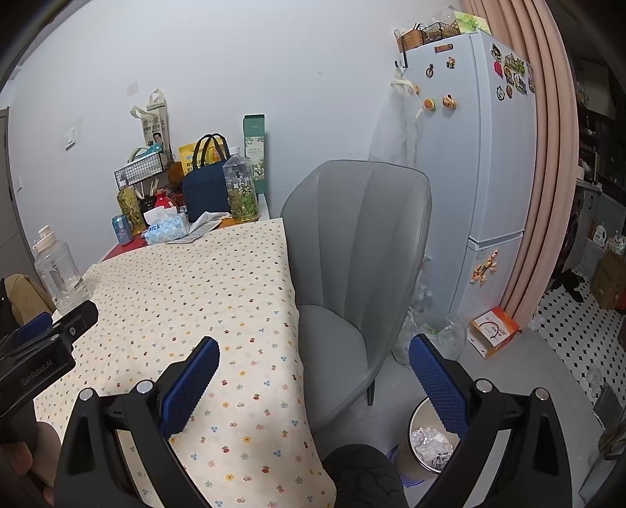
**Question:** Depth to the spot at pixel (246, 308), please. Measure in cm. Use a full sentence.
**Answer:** The picture puts the spot at pixel (246, 308) at a depth of 37 centimeters.

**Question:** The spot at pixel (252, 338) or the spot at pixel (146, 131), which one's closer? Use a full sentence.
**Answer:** Comparing how far the spot at pixel (146, 131) and the spot at pixel (252, 338) are from the camera, the nearer is the spot at pixel (252, 338).

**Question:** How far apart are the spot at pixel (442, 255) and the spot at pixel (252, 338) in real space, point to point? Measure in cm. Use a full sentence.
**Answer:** Going straight from the spot at pixel (442, 255) to the spot at pixel (252, 338) covers 100 centimeters.

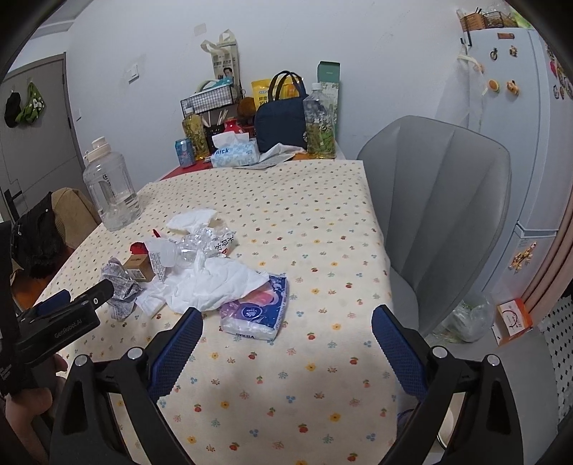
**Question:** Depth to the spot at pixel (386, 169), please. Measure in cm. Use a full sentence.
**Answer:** The picture puts the spot at pixel (386, 169) at a depth of 56 centimeters.

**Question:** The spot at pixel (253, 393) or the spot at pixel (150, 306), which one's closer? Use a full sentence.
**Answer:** Comparing how far the spot at pixel (150, 306) and the spot at pixel (253, 393) are from the camera, the nearer is the spot at pixel (253, 393).

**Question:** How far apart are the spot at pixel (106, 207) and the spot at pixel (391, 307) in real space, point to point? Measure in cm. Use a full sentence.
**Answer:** Going straight from the spot at pixel (106, 207) to the spot at pixel (391, 307) covers 59 centimeters.

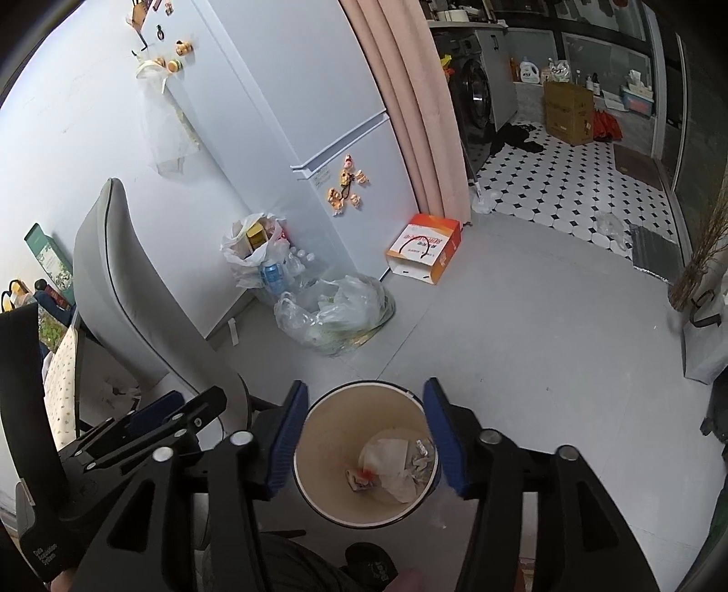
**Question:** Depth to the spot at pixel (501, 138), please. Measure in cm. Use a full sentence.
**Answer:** The picture puts the spot at pixel (501, 138) at a depth of 154 centimeters.

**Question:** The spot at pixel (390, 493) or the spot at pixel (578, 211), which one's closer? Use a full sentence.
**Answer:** Comparing how far the spot at pixel (578, 211) and the spot at pixel (390, 493) are from the camera, the nearer is the spot at pixel (390, 493).

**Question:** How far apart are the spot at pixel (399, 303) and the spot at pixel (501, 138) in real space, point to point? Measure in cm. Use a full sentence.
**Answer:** Going straight from the spot at pixel (399, 303) to the spot at pixel (501, 138) covers 157 centimeters.

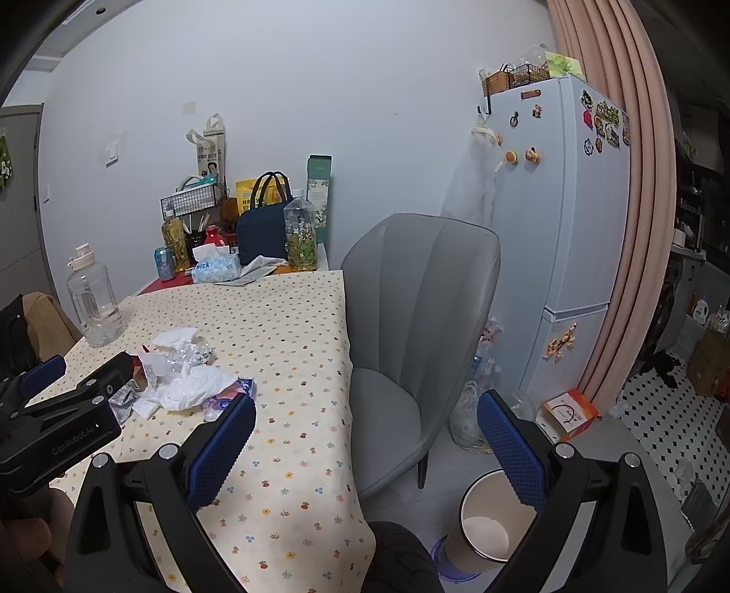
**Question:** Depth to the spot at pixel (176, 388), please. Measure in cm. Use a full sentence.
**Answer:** The picture puts the spot at pixel (176, 388) at a depth of 31 centimeters.

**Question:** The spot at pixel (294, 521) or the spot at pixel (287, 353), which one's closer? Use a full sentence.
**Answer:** Comparing how far the spot at pixel (287, 353) and the spot at pixel (294, 521) are from the camera, the nearer is the spot at pixel (294, 521).

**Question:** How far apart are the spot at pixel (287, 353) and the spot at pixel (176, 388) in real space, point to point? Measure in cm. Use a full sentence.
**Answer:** Going straight from the spot at pixel (287, 353) to the spot at pixel (176, 388) covers 18 centimeters.

